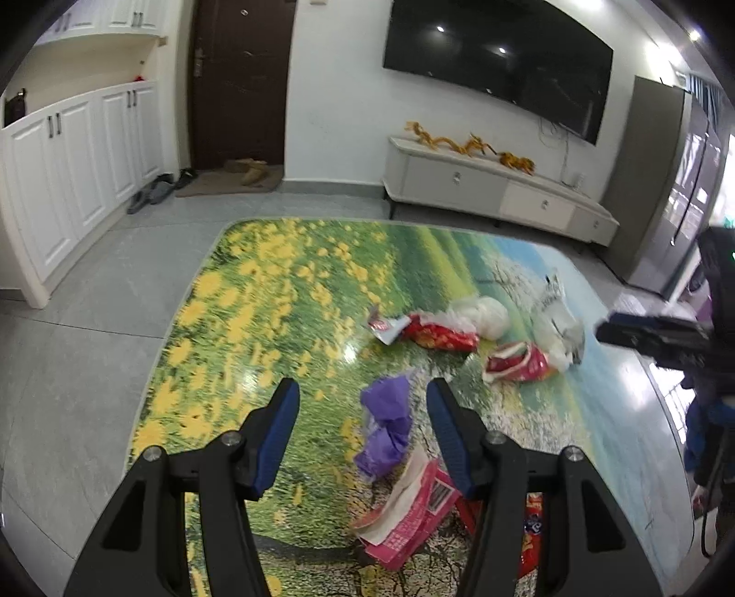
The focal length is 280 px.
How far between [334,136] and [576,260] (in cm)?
178.2

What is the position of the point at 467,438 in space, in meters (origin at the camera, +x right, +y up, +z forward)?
(0.031, -0.039, 0.075)

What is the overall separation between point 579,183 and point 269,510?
2.411m

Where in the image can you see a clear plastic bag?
[556,322]

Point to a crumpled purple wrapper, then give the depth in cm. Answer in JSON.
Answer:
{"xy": [386, 427], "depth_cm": 16.1}

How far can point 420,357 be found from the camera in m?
0.234

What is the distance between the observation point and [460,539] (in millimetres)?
127

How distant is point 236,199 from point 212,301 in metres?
1.546

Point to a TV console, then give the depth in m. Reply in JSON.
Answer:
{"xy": [496, 188], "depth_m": 1.332}

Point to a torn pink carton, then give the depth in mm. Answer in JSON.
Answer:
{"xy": [409, 515], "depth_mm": 120}

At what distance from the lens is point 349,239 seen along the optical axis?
1.174ft

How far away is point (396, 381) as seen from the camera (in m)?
0.173

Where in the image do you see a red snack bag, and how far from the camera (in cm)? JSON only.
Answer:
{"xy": [437, 338], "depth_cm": 23.1}

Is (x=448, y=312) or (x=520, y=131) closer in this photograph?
(x=448, y=312)

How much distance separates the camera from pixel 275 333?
236mm

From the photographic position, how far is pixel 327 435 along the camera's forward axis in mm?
178

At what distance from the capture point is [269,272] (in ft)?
0.966

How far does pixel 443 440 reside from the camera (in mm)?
89

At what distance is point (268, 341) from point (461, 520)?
20.2 cm

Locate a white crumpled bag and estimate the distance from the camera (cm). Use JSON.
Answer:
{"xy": [487, 315], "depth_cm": 24.4}

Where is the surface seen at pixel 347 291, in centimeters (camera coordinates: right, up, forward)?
(-1.5, 1.9, 28.5)

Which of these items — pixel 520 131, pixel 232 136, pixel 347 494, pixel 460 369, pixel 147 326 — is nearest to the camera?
pixel 347 494

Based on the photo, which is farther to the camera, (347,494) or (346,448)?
(346,448)
